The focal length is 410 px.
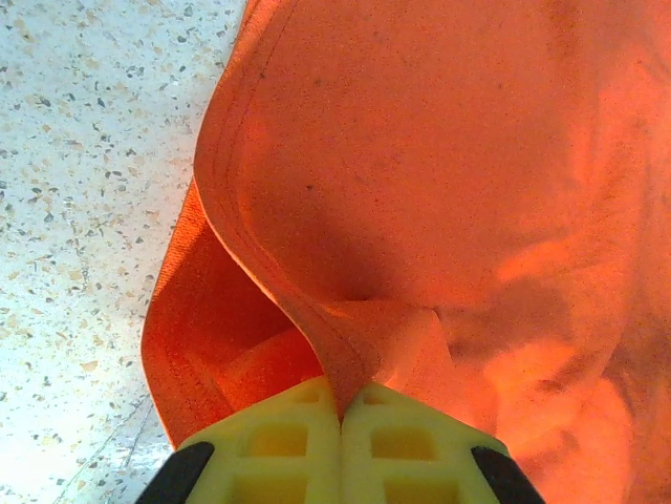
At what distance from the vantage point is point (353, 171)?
8.12 inches

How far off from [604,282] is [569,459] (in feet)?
0.418

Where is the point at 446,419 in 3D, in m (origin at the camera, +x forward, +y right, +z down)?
(0.070, 0.019, 0.029)

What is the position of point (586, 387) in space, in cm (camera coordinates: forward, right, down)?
(28.7, 17.9, 9.7)

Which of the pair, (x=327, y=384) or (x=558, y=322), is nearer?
(x=327, y=384)

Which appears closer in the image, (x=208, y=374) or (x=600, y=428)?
(x=208, y=374)

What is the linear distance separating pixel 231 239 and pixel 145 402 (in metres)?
0.074

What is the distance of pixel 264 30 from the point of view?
0.579ft

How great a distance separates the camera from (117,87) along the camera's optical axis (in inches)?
5.98

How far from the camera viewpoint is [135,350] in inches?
6.31

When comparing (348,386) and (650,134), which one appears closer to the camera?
(348,386)

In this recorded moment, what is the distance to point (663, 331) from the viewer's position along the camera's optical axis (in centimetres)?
33.0

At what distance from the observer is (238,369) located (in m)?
0.170

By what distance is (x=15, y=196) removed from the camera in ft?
0.461

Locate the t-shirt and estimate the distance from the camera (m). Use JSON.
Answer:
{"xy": [419, 158], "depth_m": 0.223}

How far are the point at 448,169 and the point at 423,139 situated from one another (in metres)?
0.024

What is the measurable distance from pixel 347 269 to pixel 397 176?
0.186 feet

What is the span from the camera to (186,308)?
16.5 cm
